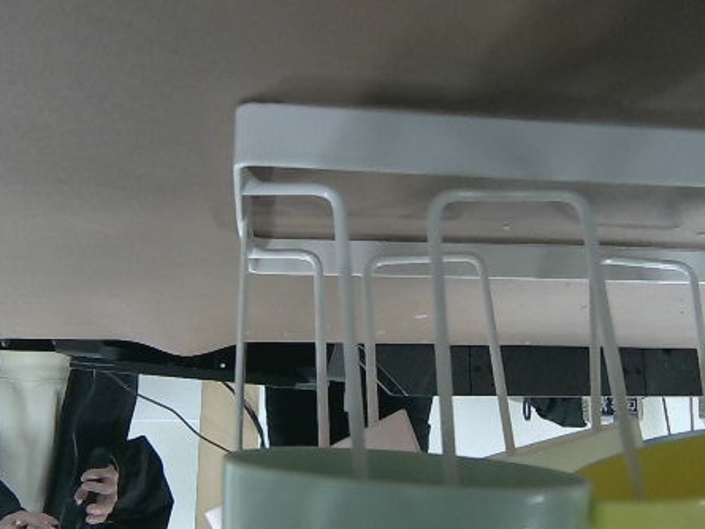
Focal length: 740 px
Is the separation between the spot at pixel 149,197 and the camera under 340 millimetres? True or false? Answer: True.
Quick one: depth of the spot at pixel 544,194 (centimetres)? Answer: 19.2 centimetres.
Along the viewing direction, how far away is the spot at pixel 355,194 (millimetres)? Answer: 229 millimetres.
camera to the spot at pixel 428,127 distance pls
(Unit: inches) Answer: 6.5 inches.
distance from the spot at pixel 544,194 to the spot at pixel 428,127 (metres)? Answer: 0.045 metres.
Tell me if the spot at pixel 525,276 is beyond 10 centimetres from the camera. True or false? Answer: True.
